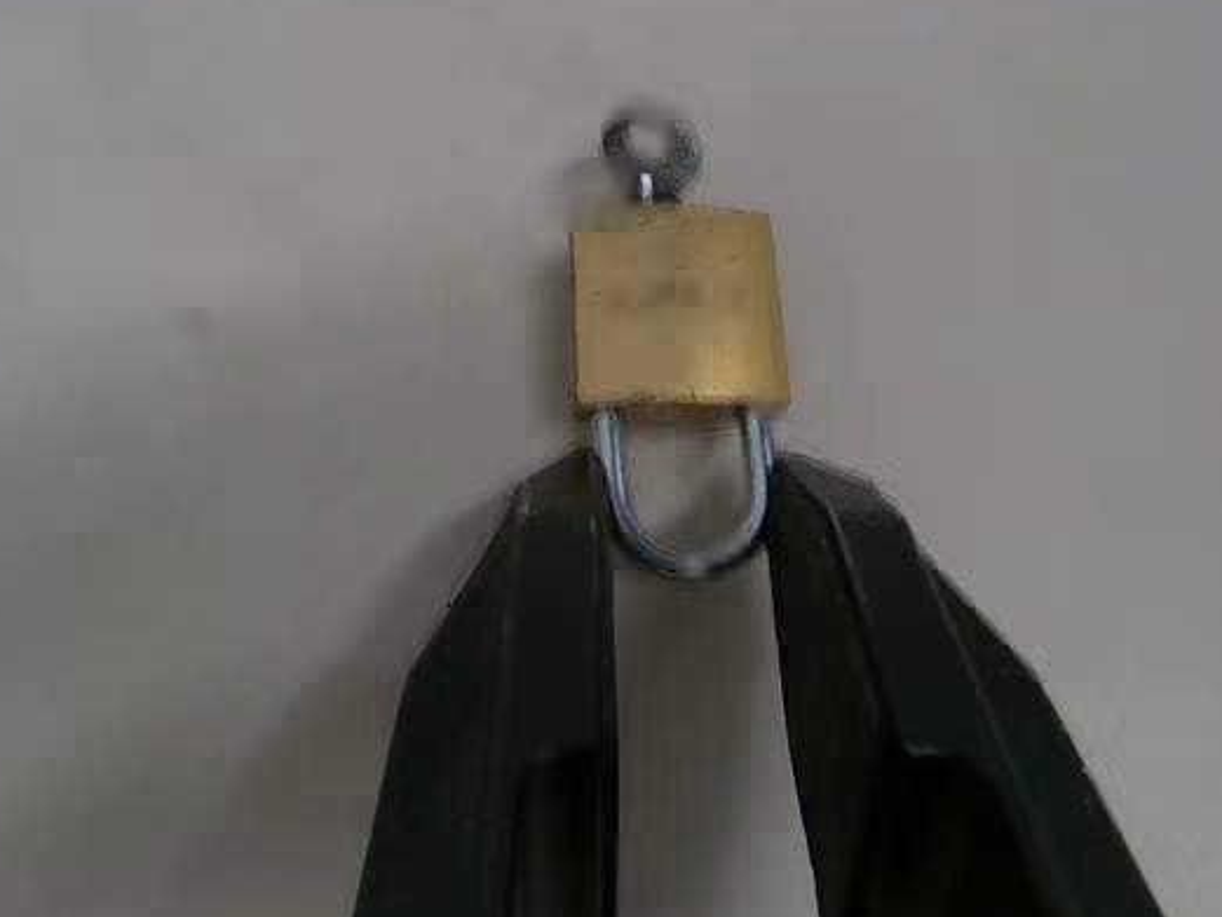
### I'm about to grab the padlock located at (676, 280). How wide is it (centimetres)?
2.3 cm

### How far is the padlock located at (676, 280) from me, looking through this camera?
A. 1.2 cm
B. 4.9 cm
C. 10.0 cm
D. 2.5 cm
C

